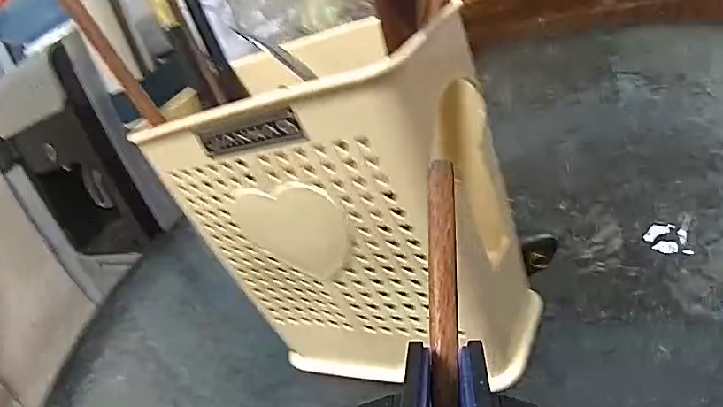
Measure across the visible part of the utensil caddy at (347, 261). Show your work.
Actual span ~ 17.1 cm
Endpoints: (288, 43), (380, 380)
Span in the image = sqrt((380 - 288)**2 + (380 - 43)**2) = 349 px
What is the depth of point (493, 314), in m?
0.221
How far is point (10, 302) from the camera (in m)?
0.850
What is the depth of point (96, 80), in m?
0.755
